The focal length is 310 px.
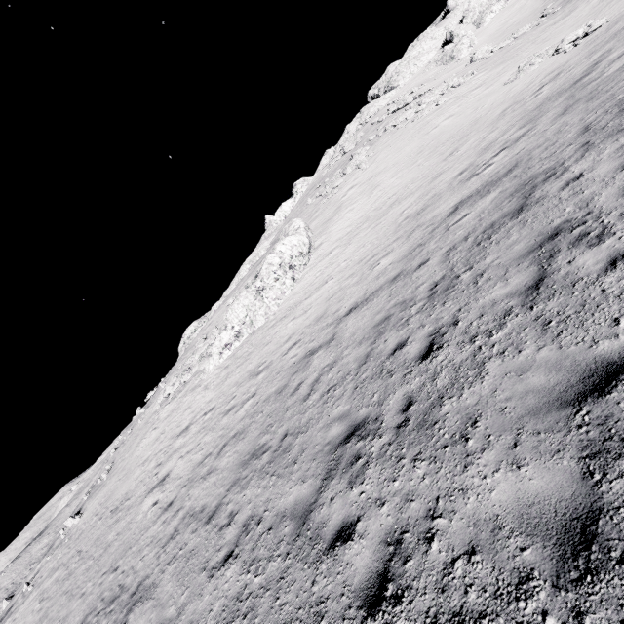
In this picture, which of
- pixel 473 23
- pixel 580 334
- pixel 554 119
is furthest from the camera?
pixel 473 23

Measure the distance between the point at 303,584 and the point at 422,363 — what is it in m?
4.17

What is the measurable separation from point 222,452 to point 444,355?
8684mm

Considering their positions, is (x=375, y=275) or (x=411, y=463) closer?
(x=411, y=463)

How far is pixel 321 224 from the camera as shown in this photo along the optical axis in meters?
26.7

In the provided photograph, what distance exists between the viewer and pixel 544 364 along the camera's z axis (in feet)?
13.9

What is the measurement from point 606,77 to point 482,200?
25.3 ft

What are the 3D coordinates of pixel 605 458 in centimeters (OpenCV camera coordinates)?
(278, 139, 295)

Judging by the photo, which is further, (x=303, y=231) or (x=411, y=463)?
(x=303, y=231)

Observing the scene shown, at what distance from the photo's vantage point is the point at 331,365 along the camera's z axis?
31.6ft

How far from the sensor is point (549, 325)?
4.70 meters

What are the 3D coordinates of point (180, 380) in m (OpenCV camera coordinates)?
(-9.70, 5.08, 23.08)

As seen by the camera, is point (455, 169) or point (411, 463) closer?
point (411, 463)

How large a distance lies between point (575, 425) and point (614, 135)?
8802mm

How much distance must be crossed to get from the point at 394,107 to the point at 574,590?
157 feet

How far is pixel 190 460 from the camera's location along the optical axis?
1297 cm

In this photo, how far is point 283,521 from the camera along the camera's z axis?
592cm

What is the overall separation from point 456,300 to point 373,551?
5.26 m

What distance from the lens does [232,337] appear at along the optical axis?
20750mm

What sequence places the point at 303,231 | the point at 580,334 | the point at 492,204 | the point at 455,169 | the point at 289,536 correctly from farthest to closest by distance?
the point at 303,231, the point at 455,169, the point at 492,204, the point at 289,536, the point at 580,334

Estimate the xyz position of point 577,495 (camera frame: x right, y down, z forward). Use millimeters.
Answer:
(2470, 1709, 2900)

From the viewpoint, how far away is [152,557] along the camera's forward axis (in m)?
9.23

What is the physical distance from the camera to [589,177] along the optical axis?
7.17m
